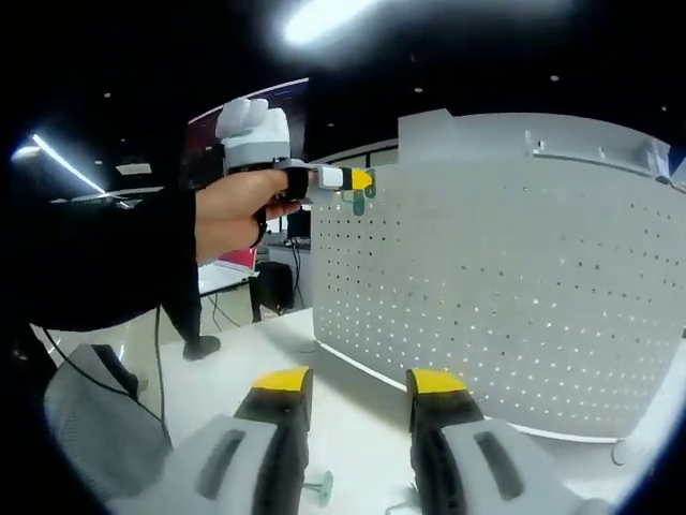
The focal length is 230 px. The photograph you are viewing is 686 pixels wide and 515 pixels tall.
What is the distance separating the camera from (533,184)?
0.189 m

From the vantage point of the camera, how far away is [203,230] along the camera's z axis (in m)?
0.152

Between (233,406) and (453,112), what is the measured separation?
130.14 inches

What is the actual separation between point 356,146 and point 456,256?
13.981 feet

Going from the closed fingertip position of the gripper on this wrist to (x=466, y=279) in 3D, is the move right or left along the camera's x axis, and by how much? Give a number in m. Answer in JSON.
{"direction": "right", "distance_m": 0.129}

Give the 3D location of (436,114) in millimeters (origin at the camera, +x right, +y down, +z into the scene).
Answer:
(1083, -2012, 2446)

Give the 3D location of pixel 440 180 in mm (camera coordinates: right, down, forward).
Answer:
(110, -109, 272)

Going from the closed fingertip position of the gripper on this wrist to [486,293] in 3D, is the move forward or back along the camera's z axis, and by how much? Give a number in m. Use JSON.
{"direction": "forward", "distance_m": 0.120}

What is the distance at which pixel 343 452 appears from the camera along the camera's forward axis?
219 mm

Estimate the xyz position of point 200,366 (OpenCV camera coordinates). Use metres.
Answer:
(-0.327, 0.217, 0.359)

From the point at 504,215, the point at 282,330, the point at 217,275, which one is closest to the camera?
the point at 504,215

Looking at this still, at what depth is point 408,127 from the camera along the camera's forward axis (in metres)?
2.741

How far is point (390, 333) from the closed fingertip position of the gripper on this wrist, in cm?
24.4

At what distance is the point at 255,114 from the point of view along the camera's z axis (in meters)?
0.161

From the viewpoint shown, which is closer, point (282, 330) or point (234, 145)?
point (234, 145)

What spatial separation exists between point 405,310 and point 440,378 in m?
0.249

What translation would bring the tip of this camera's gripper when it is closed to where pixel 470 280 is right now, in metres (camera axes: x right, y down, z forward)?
(0.132, -0.034, 0.134)

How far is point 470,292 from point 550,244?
12.2 cm

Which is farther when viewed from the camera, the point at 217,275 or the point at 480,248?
the point at 217,275

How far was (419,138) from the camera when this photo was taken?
267.2 cm

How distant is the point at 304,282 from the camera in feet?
8.446

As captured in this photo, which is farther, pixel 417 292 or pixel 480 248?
pixel 417 292

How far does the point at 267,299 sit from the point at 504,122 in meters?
3.634

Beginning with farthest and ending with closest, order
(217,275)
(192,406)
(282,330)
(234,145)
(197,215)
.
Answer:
1. (217,275)
2. (282,330)
3. (192,406)
4. (234,145)
5. (197,215)

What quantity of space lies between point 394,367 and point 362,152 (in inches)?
163.97

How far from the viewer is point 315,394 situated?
0.338 meters

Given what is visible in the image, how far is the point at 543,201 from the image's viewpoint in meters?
0.184
